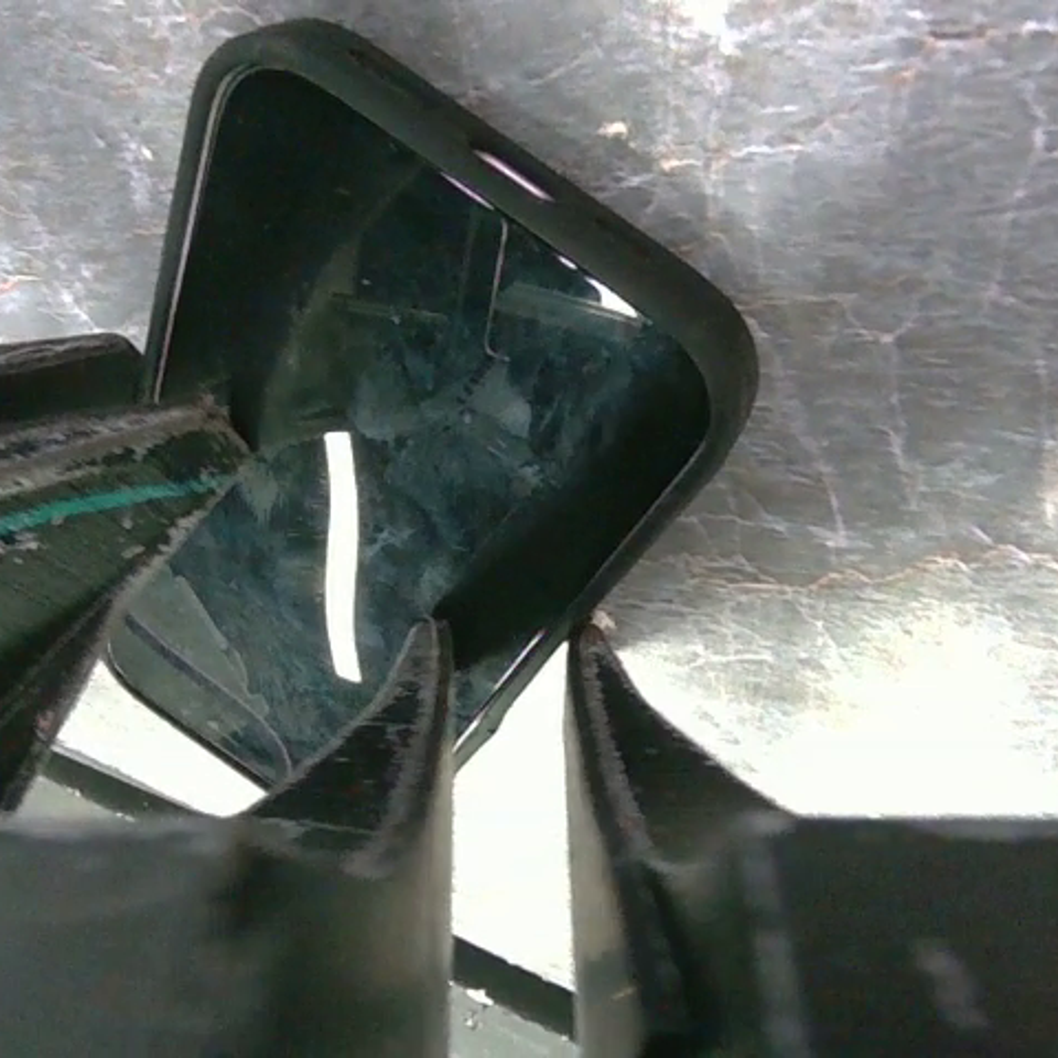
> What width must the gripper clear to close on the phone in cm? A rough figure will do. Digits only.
7
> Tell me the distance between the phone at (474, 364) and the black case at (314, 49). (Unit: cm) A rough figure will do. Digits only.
4
